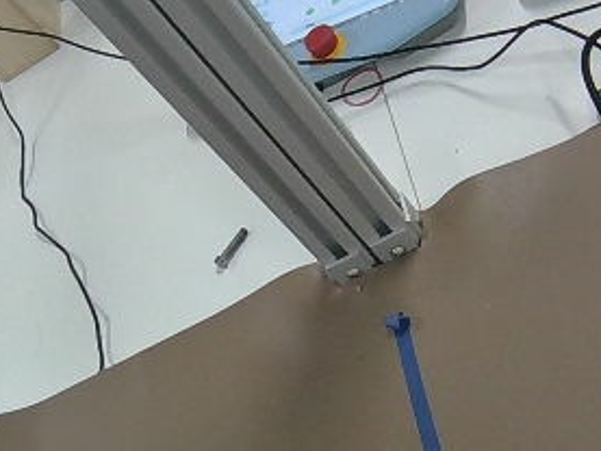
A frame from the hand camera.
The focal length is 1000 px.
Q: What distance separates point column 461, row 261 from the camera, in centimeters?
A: 63.7 cm
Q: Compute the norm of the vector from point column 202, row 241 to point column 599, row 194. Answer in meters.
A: 0.421 m
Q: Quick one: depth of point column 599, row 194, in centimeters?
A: 61.1 cm
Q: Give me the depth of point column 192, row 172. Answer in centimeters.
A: 99.3 cm
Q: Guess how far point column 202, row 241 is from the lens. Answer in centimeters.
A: 93.1 cm
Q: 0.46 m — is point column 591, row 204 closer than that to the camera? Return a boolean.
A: false
